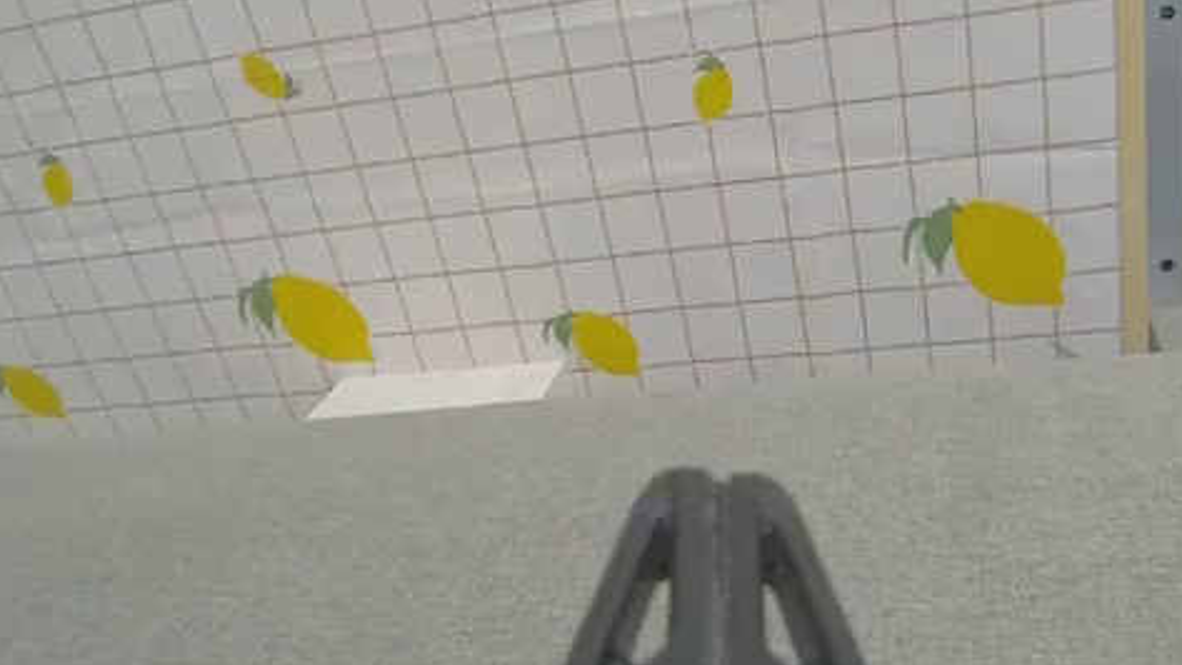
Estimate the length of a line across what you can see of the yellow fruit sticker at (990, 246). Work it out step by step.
True size ≈ 11.3 cm
Edges: (926, 215), (1063, 282)
Size in pixels = sqrt((1063 - 926)^2 + (282 - 215)^2) = 153 px
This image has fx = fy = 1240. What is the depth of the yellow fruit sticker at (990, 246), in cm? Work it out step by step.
Depth = focal length * true size / size in pixels = 1240 * 11.3 / 153 = 91.6 cm
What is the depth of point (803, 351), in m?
1.00
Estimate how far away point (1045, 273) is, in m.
0.93
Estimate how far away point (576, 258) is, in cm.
100.1
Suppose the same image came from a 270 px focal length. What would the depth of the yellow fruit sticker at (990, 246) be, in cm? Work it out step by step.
Depth = focal length * true size / size in pixels = 270 * 11.3 / 153 = 19.9 cm
